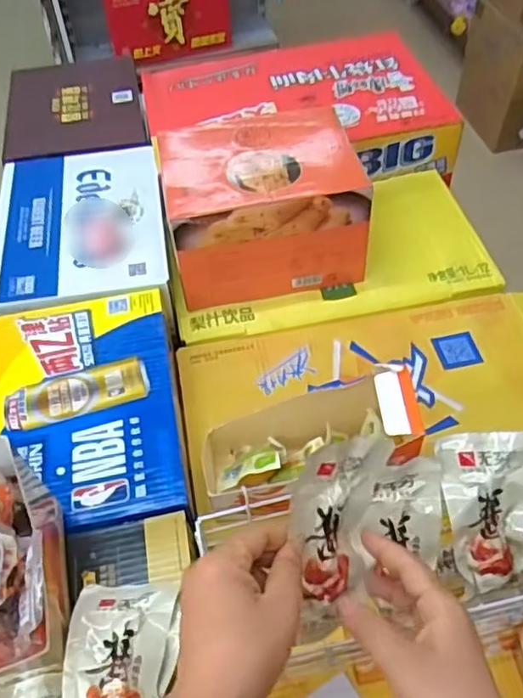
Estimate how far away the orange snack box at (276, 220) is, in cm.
76.4
